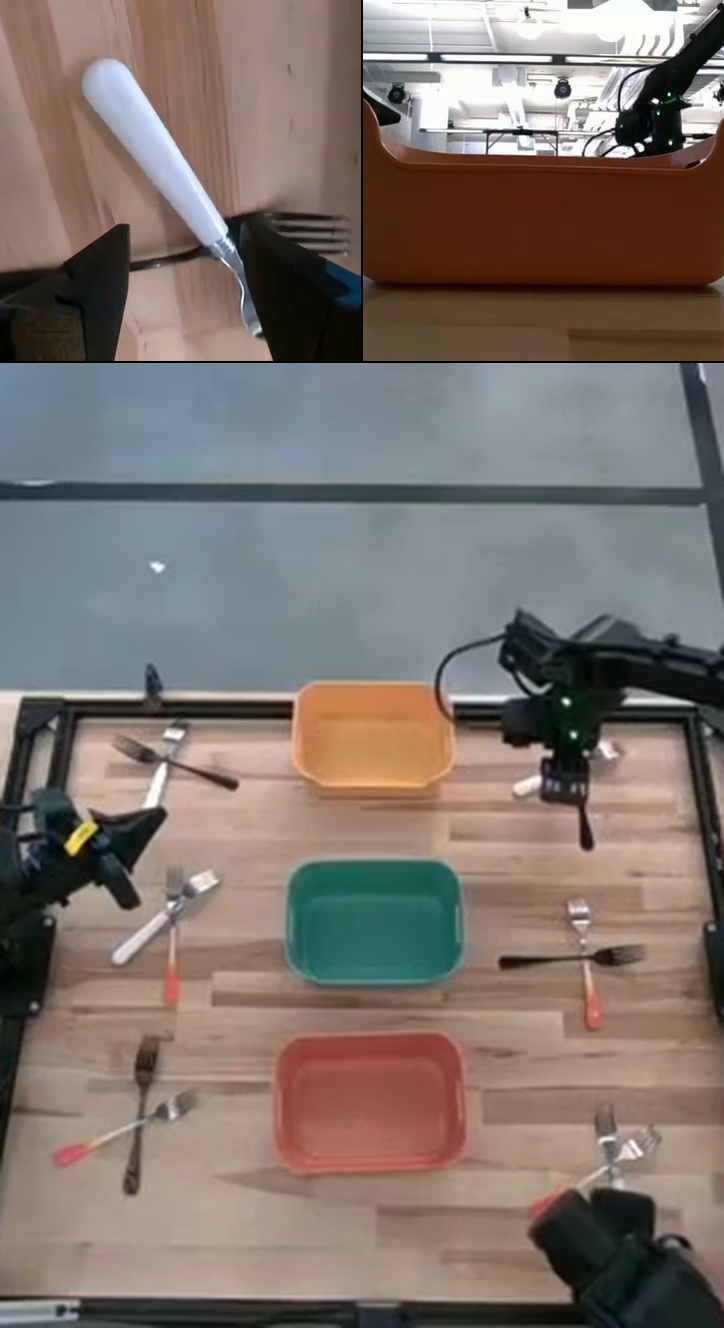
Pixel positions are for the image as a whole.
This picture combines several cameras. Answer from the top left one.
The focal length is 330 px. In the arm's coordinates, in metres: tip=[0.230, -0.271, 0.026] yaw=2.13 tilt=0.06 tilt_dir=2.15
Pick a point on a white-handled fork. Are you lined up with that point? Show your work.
White-handled fork: at (155, 150)
Spot straight below the gripper: (177, 198)
Error right in the picture ≈ -0.009 m
Error up in the picture ≈ 0.021 m
Picture right, in the arm's axes = (cos(yaw), sin(yaw)) = (cos(2.13), sin(2.13)) = (-0.531, 0.848)
Picture up, in the arm's axes = (-sin(yaw), cos(yaw)) = (-0.848, -0.531)
Move = error right * picture right + error up * picture up = -0.009 * (-0.531, 0.848) + 0.021 * (-0.848, -0.531) = (-0.013, -0.019) m
Goal = tip + move = (0.230, -0.271) + (-0.013, -0.019) = (0.217, -0.290) m
Distance to move = sqrt((-0.013)^2 + (-0.019)^2) = 0.023 m
Lined up (within 0.02 m)? 0.023 >= 0.02, so no
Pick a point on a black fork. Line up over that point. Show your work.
Black fork: at (170, 262)
Spot straight below the gripper: (177, 198)
Error right in the picture ≈ -0.002 m
Error up in the picture ≈ -0.035 m
Picture right, in the arm's axes = (cos(yaw), sin(yaw)) = (cos(2.13), sin(2.13)) = (-0.531, 0.848)
Picture up, in the arm's axes = (-sin(yaw), cos(yaw)) = (-0.848, -0.531)
Move = error right * picture right + error up * picture up = -0.002 * (-0.531, 0.848) + (-0.035) * (-0.848, -0.531) = (0.031, 0.017) m
Goal = tip + move = (0.230, -0.271) + (0.031, 0.017) = (0.261, -0.254) m
Distance to move = sqrt(0.031^2 + 0.017^2) = 0.035 m
Lined up before moving (within 0.02 m)? 0.035 >= 0.02, so no
